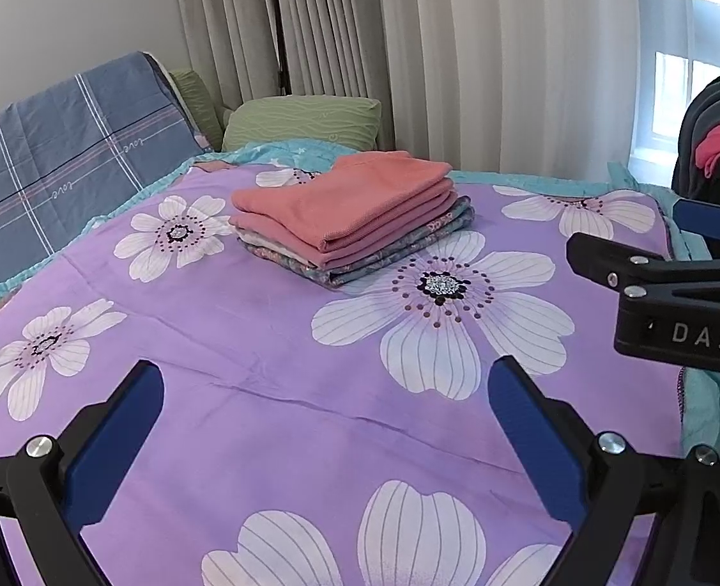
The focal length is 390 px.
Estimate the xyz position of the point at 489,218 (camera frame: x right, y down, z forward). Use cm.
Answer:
(17.0, -9.3, 48.7)

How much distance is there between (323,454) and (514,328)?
0.188 m

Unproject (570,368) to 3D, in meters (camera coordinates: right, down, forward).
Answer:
(0.170, 0.064, 0.281)

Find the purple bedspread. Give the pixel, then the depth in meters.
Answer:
(268,358), 0.324 meters

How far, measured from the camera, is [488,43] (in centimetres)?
80.5

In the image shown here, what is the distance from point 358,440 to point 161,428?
0.157m

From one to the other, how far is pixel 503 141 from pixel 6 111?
1.406 m

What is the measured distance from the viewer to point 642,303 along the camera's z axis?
0.088m

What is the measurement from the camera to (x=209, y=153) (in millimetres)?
1055

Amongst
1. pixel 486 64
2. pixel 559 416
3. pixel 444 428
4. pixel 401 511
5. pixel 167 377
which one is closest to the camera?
pixel 559 416

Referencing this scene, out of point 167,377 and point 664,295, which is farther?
point 167,377

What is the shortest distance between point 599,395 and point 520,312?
10.8cm

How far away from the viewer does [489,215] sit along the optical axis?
49.5 cm

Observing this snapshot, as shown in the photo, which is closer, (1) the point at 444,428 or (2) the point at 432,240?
(1) the point at 444,428

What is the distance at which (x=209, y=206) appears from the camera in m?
0.710

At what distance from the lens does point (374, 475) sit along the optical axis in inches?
9.57

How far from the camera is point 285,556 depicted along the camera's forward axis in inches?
8.00

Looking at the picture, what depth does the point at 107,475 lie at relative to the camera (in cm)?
7.2
